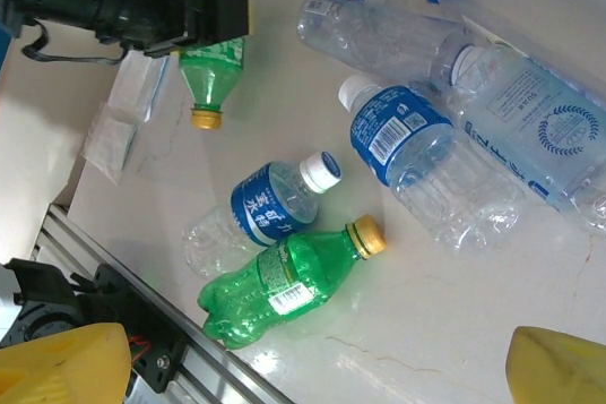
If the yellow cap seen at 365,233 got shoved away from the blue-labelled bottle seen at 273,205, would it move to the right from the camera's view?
yes

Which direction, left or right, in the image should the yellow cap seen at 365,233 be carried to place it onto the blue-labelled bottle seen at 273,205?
left

